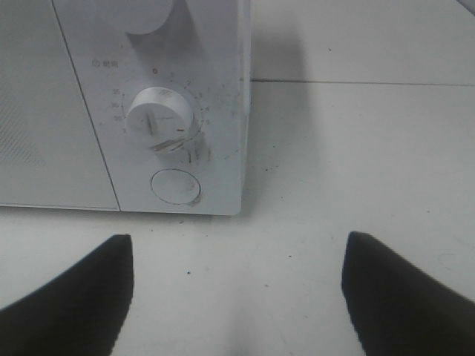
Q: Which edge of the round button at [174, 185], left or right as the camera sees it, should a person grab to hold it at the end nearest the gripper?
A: Right.
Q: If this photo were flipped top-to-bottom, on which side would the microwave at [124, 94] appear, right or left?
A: Left.
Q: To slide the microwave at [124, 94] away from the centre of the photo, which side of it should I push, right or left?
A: Right.
